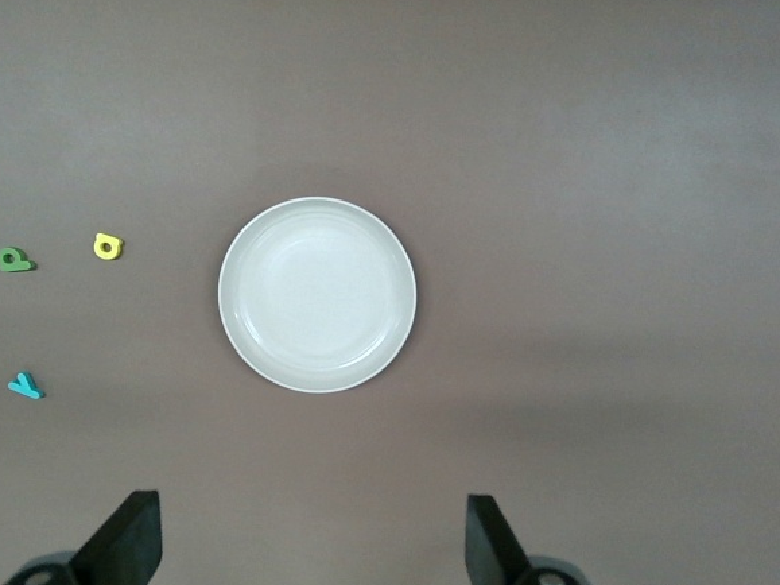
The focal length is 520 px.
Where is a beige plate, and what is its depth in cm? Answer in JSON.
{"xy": [241, 333], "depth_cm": 54.1}
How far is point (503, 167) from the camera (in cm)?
52.1
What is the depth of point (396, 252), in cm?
51.8
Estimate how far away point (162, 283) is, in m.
0.546
